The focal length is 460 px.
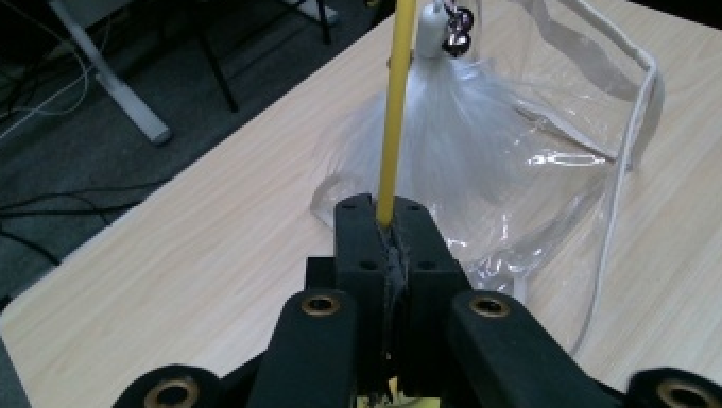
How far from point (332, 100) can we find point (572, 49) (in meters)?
0.290

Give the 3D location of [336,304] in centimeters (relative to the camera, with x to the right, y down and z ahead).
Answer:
(-0.4, 1.6, 7.2)

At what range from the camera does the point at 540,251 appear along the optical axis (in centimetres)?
42.7

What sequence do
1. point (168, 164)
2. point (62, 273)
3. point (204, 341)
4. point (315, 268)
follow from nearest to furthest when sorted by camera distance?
1. point (315, 268)
2. point (204, 341)
3. point (62, 273)
4. point (168, 164)

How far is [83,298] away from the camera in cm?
46.0

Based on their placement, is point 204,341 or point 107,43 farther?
point 107,43

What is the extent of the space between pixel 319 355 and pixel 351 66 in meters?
0.584

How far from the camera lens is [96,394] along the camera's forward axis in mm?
401

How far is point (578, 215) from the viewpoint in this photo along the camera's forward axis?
0.445 m

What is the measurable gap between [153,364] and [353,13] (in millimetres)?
1605

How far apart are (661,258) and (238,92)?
55.85 inches

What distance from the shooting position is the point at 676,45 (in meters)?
0.556

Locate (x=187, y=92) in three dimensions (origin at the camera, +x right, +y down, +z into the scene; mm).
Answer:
(-617, -397, 1615)

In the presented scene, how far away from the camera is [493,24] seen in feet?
2.003

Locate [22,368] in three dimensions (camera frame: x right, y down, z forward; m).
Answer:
(-0.328, 0.159, 0.424)

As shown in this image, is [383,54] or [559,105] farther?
[383,54]

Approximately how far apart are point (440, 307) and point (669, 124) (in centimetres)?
52.2

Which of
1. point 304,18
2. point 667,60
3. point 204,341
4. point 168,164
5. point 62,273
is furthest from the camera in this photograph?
point 304,18

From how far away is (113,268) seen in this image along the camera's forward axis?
476 millimetres

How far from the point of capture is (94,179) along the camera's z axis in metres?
1.436

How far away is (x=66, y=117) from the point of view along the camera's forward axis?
1.618m

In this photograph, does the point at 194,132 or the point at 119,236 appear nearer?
the point at 119,236

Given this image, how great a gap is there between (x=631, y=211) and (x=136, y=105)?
1554 mm
